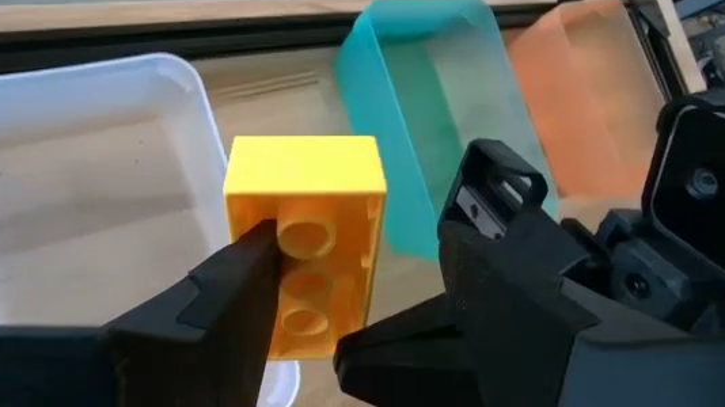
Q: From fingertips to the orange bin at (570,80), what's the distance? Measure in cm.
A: About 37.5 centimeters.
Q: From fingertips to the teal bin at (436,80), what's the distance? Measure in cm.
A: About 31.5 centimeters.
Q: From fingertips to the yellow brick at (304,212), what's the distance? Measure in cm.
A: About 2.3 centimeters.
